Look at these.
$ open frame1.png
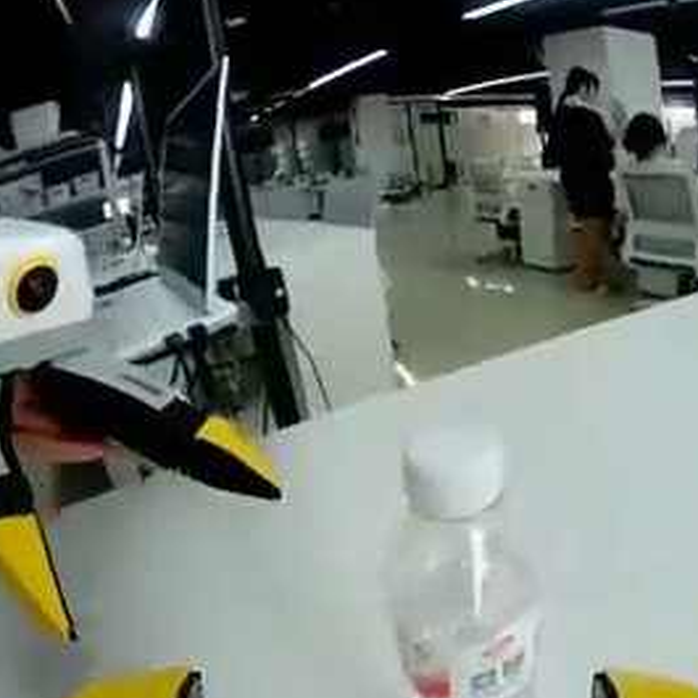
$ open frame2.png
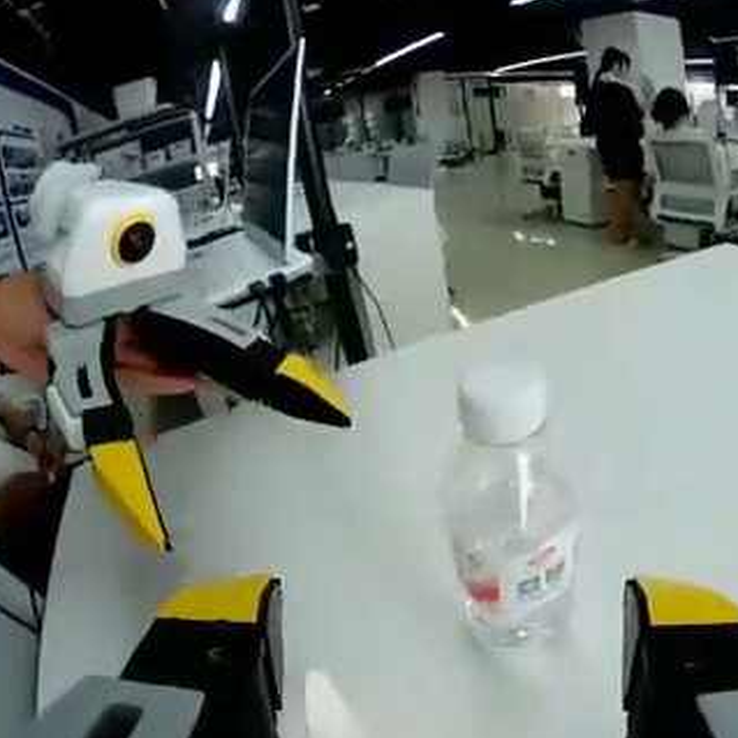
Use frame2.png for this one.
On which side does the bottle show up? Right
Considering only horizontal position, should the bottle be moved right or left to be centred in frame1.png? Left
